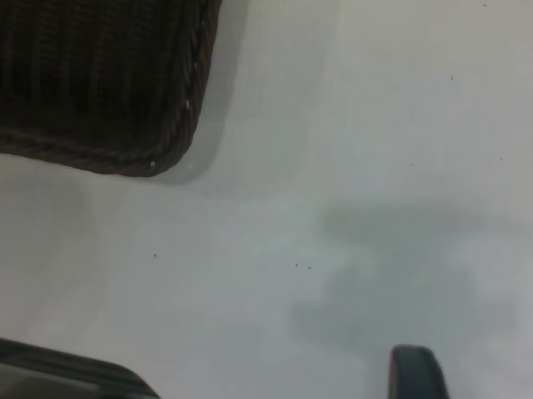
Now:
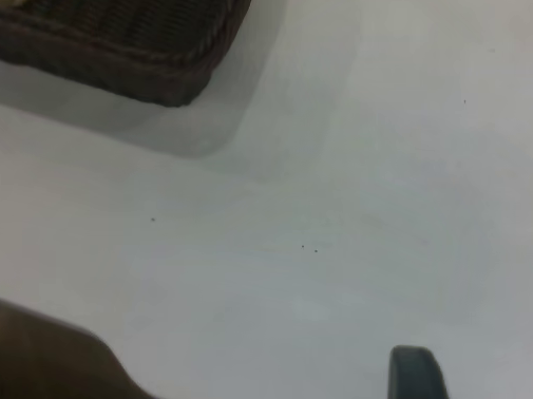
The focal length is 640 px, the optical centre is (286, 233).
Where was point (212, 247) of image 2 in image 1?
[213, 274]
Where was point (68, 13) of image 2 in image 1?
[21, 28]
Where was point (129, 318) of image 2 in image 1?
[151, 349]
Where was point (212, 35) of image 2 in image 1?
[177, 121]
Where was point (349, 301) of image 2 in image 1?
[343, 312]
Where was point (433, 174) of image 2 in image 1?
[418, 172]
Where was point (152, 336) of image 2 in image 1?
[174, 362]
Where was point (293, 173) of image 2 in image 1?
[280, 188]
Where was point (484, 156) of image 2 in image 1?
[471, 145]
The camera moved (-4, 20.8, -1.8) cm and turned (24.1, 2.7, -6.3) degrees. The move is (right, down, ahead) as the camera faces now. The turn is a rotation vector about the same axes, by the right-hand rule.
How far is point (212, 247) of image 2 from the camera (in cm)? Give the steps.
Match in image 1: (213, 274)
Lens distortion: small
Corrected for the turn = (213, 274) rotated by (-24.1, -2.7, 6.3) degrees = (150, 559)
Parallax in y = 559 - 247 = 312 px
Pixels from centre = 559 - 233 = 326 px
Depth = (focal length · move down - pixels from centre · move ahead) / parallax = (640 · 20.8 - 326 · (-1.8)) / 312 = (13312 - (-586.8)) / 312 = 13898.8 / 312 = 44.5 cm
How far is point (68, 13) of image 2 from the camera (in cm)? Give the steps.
Match in image 1: (21, 28)
Lens distortion: small
Corrected for the turn = (21, 28) rotated by (-24.1, -2.7, 6.3) degrees = (8, 274)
Parallax in y = 274 - 13 = 261 px
Pixels from centre = 274 - 233 = 41 px
Depth = (focal length · move down - pixels from centre · move ahead) / parallax = (640 · 20.8 - 41 · (-1.8)) / 261 = (13312 - (-73.8)) / 261 = 13385.8 / 261 = 51.3 cm
